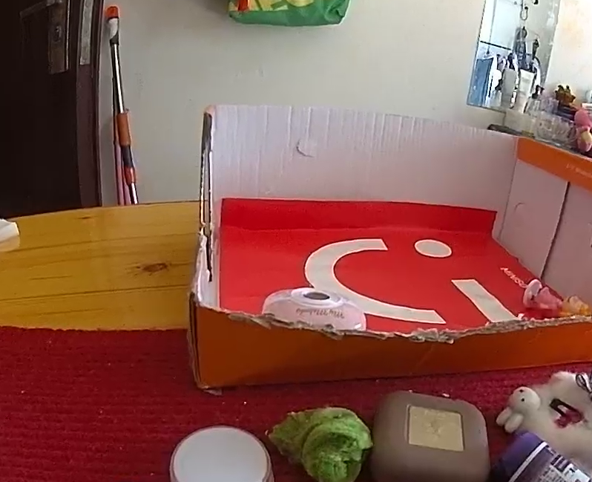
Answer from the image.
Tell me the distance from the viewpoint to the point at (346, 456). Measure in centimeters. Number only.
14.6
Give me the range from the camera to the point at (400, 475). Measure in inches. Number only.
5.7
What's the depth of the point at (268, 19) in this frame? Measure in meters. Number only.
1.151
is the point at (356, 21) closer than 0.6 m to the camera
No
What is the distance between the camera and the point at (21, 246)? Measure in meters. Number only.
0.379
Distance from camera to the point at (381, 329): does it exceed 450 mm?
No
